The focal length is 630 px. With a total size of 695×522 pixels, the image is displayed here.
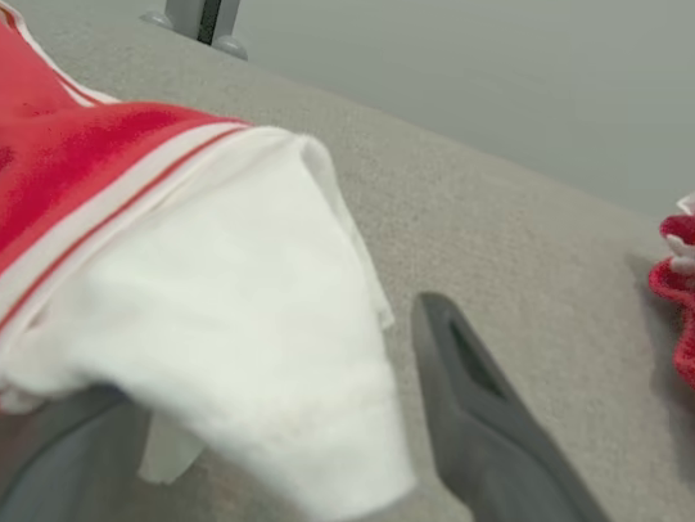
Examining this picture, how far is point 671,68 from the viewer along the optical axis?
596 mm

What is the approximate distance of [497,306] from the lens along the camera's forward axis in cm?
24.4

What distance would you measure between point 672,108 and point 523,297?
460 mm

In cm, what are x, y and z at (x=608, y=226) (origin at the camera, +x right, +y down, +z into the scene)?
(13.6, -1.8, 34.1)

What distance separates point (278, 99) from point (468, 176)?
104 millimetres

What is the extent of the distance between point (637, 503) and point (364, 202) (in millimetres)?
145

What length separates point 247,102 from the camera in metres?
0.30

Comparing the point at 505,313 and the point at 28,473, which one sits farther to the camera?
the point at 505,313

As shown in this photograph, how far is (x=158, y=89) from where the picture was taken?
0.905ft

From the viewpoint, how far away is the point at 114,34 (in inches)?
12.43

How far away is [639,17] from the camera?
0.58 meters

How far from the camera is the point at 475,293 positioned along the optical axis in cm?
24.5

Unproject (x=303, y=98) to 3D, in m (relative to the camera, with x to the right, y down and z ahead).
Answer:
(-0.023, -0.085, 0.331)

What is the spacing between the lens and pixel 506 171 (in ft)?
1.16

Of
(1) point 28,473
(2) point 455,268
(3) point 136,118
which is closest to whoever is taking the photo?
(1) point 28,473

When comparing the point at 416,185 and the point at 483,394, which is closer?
the point at 483,394

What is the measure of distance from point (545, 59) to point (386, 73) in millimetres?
150

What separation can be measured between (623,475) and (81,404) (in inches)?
7.07

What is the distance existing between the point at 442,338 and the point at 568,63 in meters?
0.58

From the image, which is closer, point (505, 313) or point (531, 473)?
point (531, 473)

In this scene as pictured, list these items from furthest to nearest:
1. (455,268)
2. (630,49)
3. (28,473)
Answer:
1. (630,49)
2. (455,268)
3. (28,473)

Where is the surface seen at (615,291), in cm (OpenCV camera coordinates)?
(11.8, 1.3, 28.9)

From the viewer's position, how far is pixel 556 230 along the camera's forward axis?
31.3 cm
